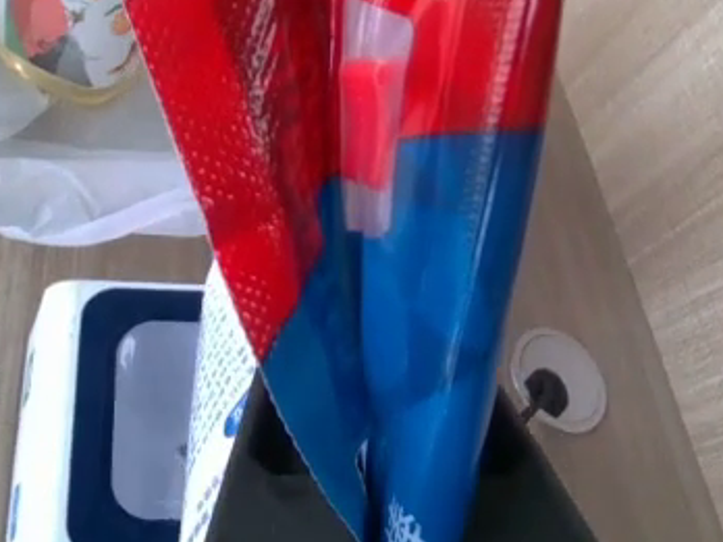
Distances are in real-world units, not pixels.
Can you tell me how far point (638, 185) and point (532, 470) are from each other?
352mm

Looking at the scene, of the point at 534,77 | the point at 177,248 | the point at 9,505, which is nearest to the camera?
the point at 534,77

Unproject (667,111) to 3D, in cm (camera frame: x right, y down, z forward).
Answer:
(16.4, -8.6, 38.8)

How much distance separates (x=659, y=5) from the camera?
1.320ft

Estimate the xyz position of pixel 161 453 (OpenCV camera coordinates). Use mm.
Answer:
(-63, 58, 206)

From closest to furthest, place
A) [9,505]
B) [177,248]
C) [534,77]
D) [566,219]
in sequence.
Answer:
[534,77] < [9,505] < [177,248] < [566,219]

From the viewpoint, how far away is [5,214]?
0.222 m

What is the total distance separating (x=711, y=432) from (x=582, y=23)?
10.49 inches

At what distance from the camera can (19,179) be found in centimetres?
23.1

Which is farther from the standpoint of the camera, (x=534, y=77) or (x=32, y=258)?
(x=32, y=258)

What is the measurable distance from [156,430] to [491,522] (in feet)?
0.512

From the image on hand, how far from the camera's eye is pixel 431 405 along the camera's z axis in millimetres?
68

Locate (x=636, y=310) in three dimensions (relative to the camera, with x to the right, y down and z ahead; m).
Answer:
(0.152, 0.023, 0.392)

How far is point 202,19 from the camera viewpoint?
0.198 feet

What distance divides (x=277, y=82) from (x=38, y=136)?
0.272 metres

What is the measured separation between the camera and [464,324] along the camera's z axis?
6.5 cm

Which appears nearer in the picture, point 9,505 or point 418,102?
point 418,102

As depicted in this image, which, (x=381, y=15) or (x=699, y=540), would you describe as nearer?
(x=381, y=15)

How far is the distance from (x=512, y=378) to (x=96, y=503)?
19.9 cm

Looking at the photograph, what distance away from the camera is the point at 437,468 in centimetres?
7.0

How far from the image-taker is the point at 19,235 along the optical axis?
224mm

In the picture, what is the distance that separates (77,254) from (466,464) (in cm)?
24.1

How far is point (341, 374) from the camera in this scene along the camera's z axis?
71 millimetres
